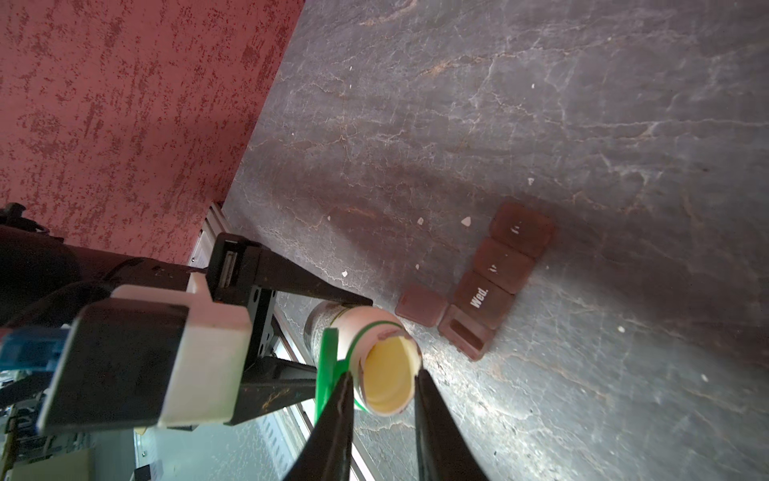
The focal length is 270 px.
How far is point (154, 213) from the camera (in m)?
0.578
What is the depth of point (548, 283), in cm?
20.2
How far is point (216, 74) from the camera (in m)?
0.542
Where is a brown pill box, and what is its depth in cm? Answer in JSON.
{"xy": [519, 227], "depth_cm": 19.9}
